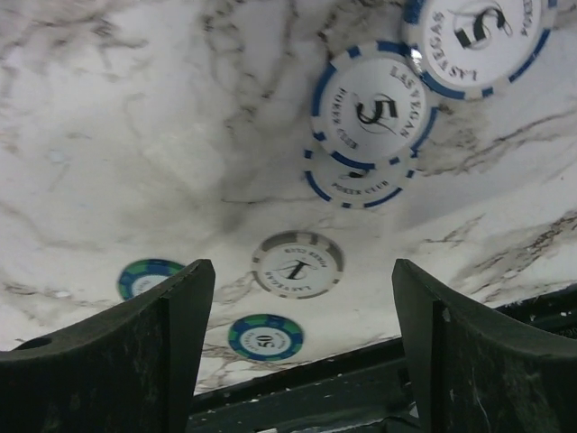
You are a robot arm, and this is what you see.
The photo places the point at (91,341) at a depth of 7.7 cm.
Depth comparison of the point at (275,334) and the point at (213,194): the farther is the point at (275,334).
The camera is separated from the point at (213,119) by 13.1 cm.
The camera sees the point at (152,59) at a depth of 12.0 cm.
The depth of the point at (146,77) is 12.3 cm.
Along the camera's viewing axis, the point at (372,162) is 13.0 cm out.
